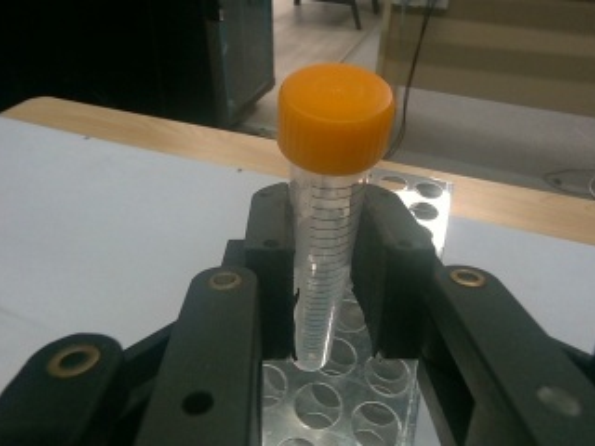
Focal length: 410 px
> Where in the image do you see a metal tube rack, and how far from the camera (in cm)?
(346, 398), 16.2 cm
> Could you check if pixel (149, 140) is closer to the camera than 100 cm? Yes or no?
yes
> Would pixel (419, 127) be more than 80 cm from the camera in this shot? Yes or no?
yes
